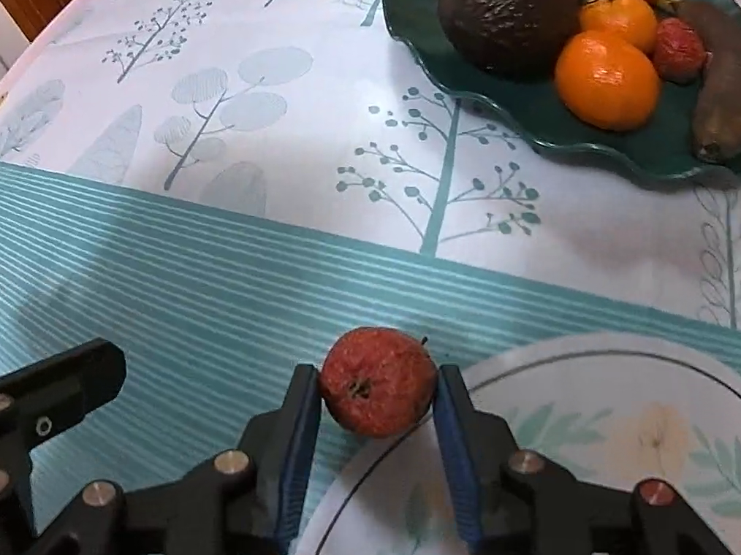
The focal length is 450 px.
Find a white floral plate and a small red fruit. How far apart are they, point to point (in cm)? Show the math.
White floral plate: pixel (709, 422), depth ≈ 11.8 cm
Small red fruit: pixel (378, 390), depth ≈ 9.9 cm
Gap across the image ≈ 12.1 cm
Depth gap = 11.8 − 9.9 = 1.9 cm
Total distance = √(gap across the image² + depth gap²) = √(12.1² + 1.9²) = 12.2 cm
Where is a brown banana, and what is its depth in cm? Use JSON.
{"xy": [730, 83], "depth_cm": 13.6}
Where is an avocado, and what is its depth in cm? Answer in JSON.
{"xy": [506, 8], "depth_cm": 15.2}
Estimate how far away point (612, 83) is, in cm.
14.5
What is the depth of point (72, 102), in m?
0.247
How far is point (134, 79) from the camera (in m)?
0.242
